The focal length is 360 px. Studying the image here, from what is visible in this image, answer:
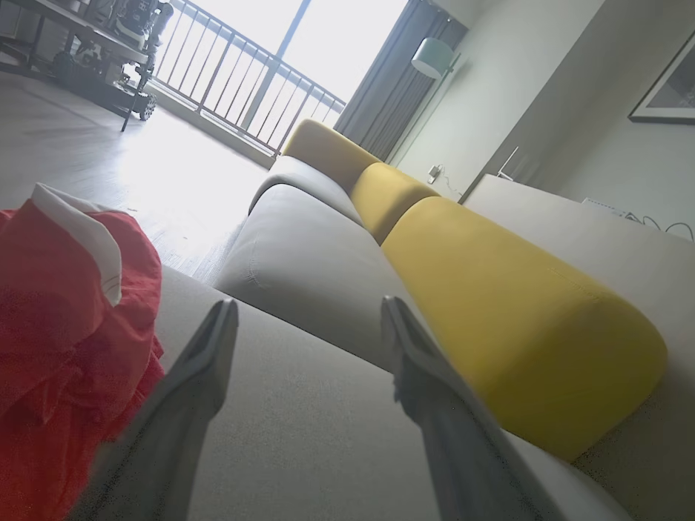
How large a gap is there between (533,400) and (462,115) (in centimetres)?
227.5

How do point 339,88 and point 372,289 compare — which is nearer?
point 372,289

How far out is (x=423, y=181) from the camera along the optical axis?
103.42 inches

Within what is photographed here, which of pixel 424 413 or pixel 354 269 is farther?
pixel 354 269

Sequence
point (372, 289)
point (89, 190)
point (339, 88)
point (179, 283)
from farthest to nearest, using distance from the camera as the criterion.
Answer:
1. point (339, 88)
2. point (89, 190)
3. point (372, 289)
4. point (179, 283)

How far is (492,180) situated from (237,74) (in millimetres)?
2854

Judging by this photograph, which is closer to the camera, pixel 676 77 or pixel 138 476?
pixel 138 476

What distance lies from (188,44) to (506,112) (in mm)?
3019

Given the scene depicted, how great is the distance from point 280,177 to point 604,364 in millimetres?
1511

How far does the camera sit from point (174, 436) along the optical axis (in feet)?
0.21

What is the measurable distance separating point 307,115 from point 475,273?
3.24 metres

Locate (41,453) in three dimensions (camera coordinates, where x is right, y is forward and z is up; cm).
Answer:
(-17.1, 17.5, -10.8)

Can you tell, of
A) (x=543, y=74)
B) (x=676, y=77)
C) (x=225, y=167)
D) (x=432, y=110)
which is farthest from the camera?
(x=432, y=110)

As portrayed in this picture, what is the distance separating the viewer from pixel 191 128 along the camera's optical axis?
330.6 centimetres

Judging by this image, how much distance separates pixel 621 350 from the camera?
30.53 inches

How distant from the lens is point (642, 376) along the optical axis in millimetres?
791

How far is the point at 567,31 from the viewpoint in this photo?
77.36 inches

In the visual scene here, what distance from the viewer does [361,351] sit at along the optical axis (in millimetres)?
737

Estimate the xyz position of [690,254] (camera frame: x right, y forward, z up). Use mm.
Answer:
(831, 938, 14)

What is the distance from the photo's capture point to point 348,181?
2918mm

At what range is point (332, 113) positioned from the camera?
3851 millimetres

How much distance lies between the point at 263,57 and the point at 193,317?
383.7 cm

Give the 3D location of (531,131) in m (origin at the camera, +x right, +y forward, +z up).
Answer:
(0.936, 1.976, 0.660)
